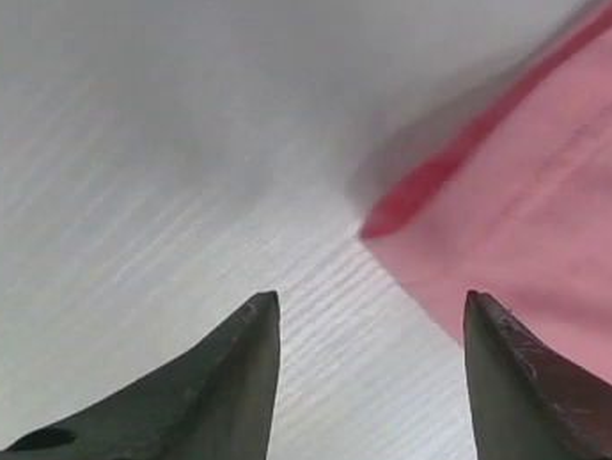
Operator: Pixel (520, 217) closer than 0.09 metres to the lens? True or false?
Robot: false
Operator: Work out how far pixel (345, 173) is from pixel (410, 363).
Robot: ~0.061 metres
Operator: Give me the depth of pixel (384, 324).
Robot: About 0.184 metres.
Operator: How far is pixel (0, 210) located from pixel (238, 34)?
Robot: 0.069 metres or so.
Operator: How far is pixel (291, 425) from me, looking through this camera?
Robot: I'd say 0.195 metres.
